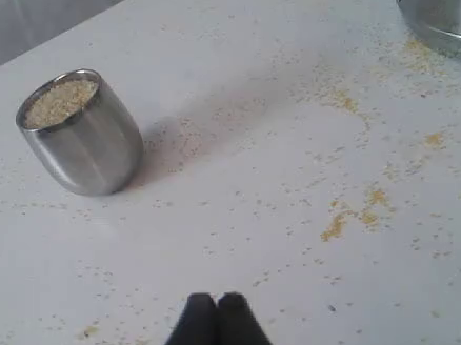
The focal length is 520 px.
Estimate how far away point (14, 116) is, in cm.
55.4
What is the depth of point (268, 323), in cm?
26.9
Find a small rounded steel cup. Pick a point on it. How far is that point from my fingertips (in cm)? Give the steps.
Where the fingertips would meet: at (216, 331), depth ≈ 12.0 cm
Small rounded steel cup: at (79, 138), depth ≈ 34.4 cm
Forward = object depth - fingertip depth = 34.4 - 12.0 = 22.4 cm
Right of the fingertips ≈ -8.8 cm
Down from the fingertips ≈ -6.9 cm
Total distance = √(forward² + right² + down²) = √(22.4² + (-8.8)² + (-6.9)²) = 25.0 cm
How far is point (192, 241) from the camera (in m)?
0.329
